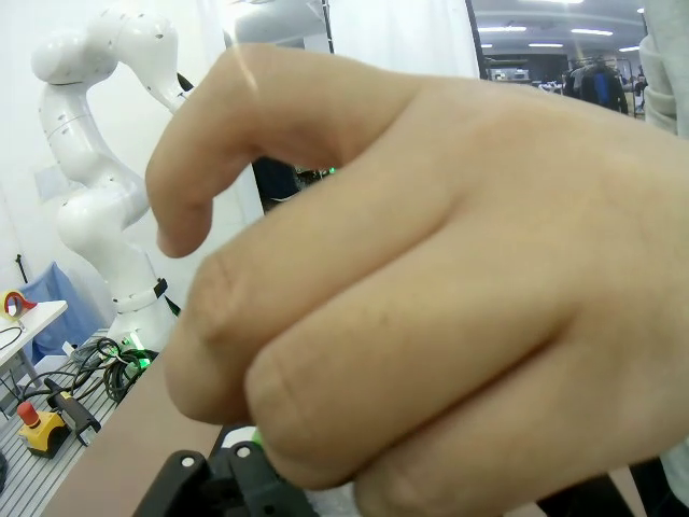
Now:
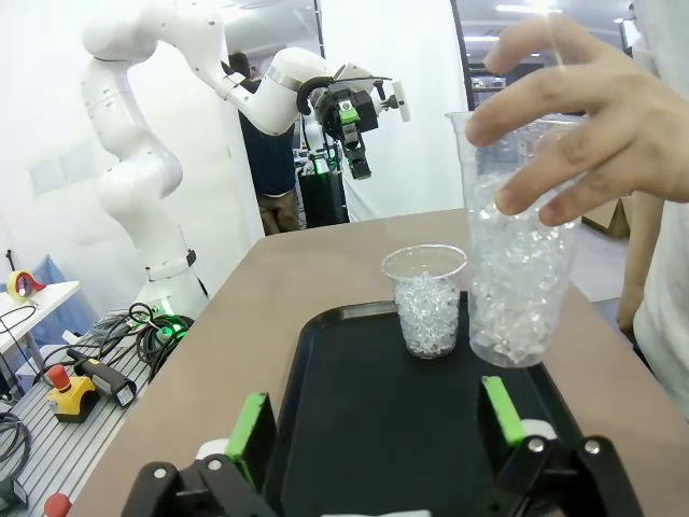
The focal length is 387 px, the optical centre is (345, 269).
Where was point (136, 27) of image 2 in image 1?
[82, 48]
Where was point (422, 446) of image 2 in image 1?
out of view
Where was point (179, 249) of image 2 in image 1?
[146, 280]
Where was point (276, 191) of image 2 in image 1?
[282, 195]
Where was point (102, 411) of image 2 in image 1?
[70, 448]
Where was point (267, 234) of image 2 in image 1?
hidden
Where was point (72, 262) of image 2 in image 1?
[79, 269]
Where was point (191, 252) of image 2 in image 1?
[160, 281]
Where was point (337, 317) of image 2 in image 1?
hidden
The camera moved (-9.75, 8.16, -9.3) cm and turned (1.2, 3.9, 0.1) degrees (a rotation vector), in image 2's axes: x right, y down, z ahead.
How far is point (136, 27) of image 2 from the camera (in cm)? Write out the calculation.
Match in image 1: (82, 48)
Lens distortion: too large to triangulate
Estimated depth ≈ 56.4 cm
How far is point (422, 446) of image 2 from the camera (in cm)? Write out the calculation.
Match in image 1: out of view, so can't triangulate
Estimated depth ≈ 30.8 cm
